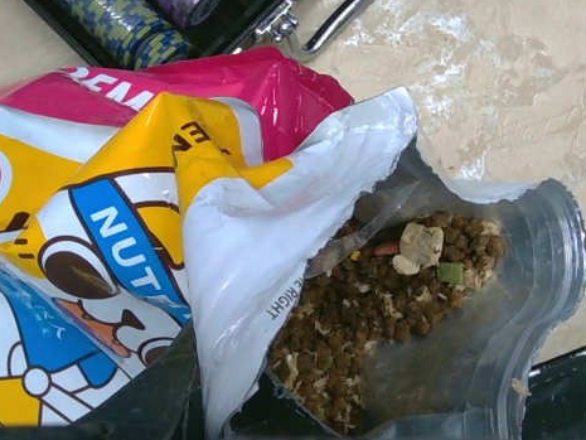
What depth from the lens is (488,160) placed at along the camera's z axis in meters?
0.385

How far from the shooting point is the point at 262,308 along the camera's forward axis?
0.312ft

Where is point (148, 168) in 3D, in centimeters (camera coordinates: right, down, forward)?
(-3.5, -1.2, 12.9)

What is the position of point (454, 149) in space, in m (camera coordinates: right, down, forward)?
(0.110, -0.048, 0.383)

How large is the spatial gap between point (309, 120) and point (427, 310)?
0.437ft

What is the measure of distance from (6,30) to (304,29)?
20.3 cm

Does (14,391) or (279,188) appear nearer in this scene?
(279,188)

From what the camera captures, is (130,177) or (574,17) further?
(574,17)

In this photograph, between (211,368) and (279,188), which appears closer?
(211,368)

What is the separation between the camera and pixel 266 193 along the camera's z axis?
11.8 cm

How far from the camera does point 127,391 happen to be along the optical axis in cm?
8.8

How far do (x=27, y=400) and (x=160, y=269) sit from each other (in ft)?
0.202

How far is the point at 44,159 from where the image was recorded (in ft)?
0.464

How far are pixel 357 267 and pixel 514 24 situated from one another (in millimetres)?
233

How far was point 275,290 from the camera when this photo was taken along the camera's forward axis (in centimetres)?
9.6

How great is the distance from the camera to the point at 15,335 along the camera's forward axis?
147 millimetres

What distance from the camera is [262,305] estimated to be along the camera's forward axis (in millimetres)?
95

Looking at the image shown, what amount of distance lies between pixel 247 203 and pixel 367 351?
0.183 m

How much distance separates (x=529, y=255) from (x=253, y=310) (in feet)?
0.593

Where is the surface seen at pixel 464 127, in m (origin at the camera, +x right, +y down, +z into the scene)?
(0.117, -0.063, 0.384)

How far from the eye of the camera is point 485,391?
221 mm

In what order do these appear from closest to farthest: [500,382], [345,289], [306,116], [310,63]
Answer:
[306,116]
[500,382]
[345,289]
[310,63]

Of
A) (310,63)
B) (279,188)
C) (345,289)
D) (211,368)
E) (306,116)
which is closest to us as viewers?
(211,368)
